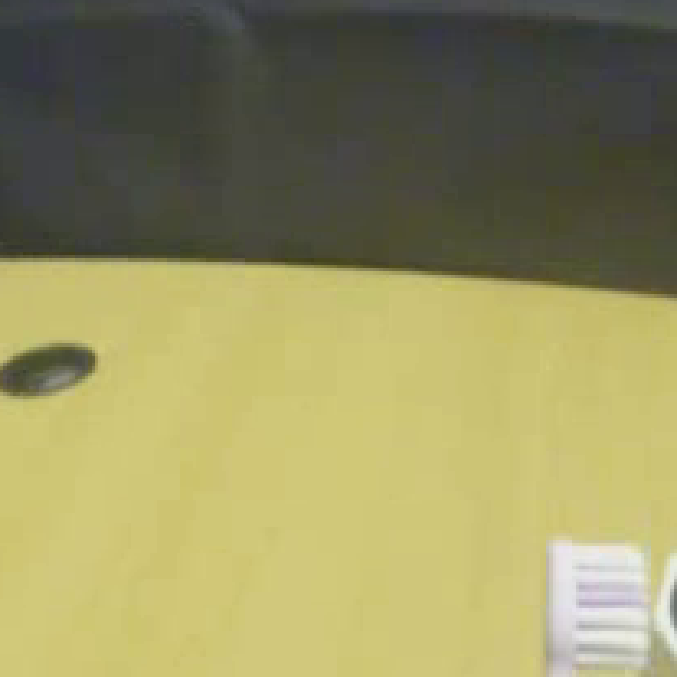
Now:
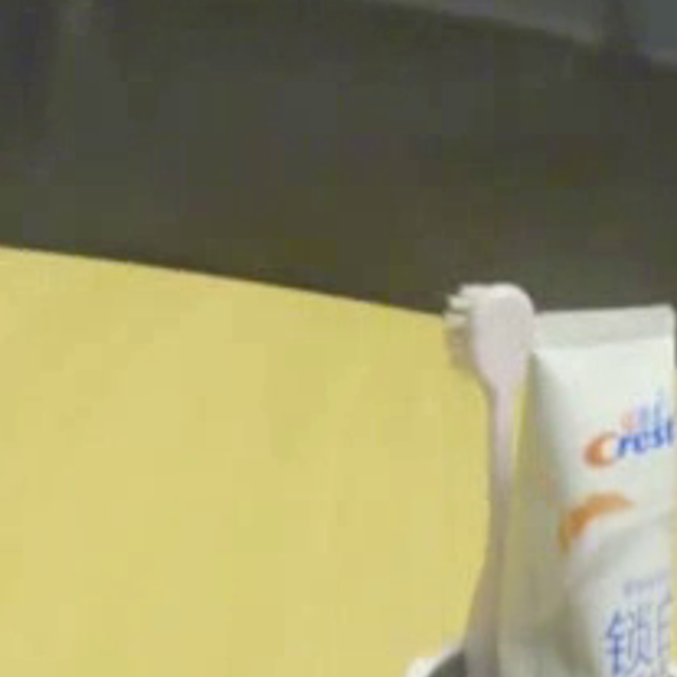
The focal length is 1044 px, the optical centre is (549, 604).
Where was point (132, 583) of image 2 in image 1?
[384, 534]
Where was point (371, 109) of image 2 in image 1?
[526, 112]
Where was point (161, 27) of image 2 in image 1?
[322, 55]
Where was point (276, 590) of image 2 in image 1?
[510, 531]
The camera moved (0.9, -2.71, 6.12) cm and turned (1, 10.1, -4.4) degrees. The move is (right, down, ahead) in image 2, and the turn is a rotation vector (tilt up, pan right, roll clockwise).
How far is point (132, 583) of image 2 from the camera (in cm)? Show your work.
In image 1: (384, 534)
Lens distortion: too large to triangulate
Estimated depth ~ 36.8 cm
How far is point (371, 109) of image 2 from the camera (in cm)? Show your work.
In image 1: (526, 112)
Lens distortion: too large to triangulate
Estimated depth ~ 51.9 cm
